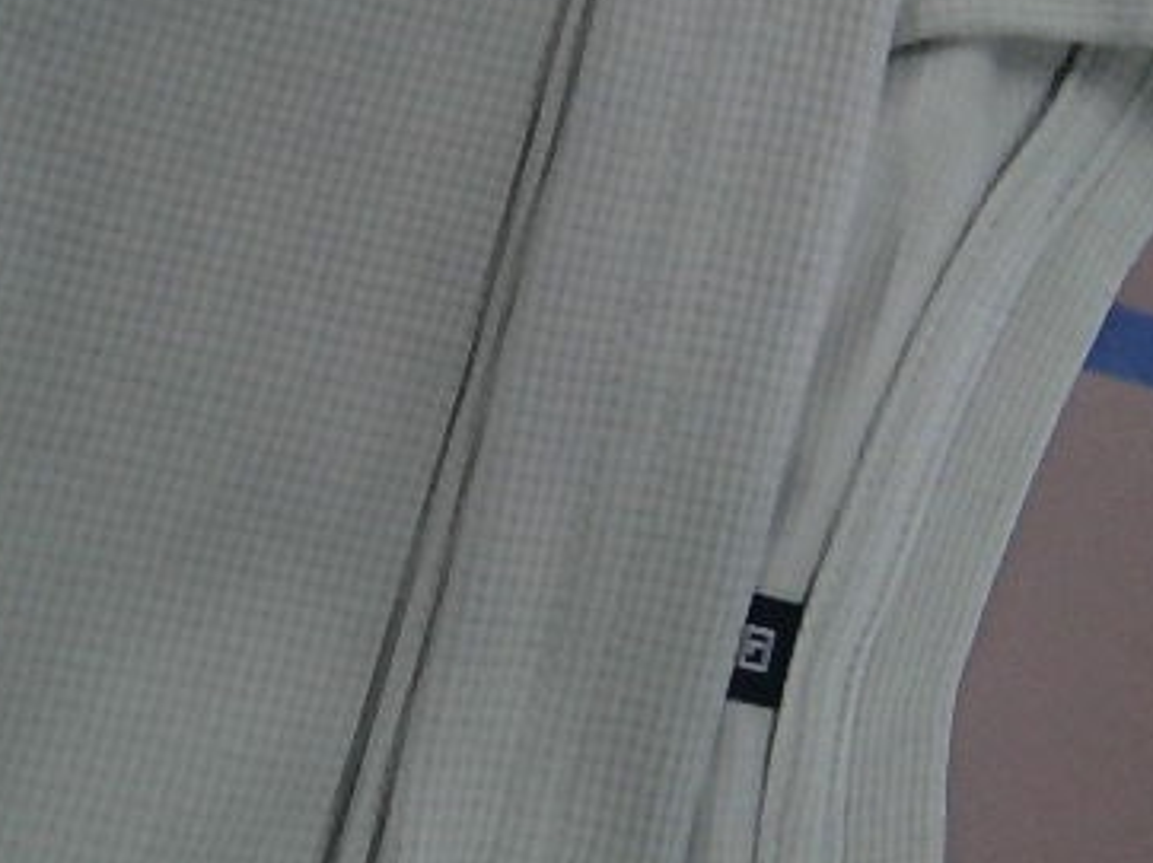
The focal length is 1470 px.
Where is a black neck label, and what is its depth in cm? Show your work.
Position in the image: (766, 651)
Edges: (752, 704), (778, 598)
Apparent size = sqrt((778 - 752)^2 + (704 - 598)^2) = 109 px
Real size: about 1.4 cm
Depth = focal length * real size / apparent size = 1470 * 1.4 / 109 = 18.9 cm
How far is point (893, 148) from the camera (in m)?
0.196
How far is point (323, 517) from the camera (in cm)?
18.4
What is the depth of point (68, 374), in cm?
17.8
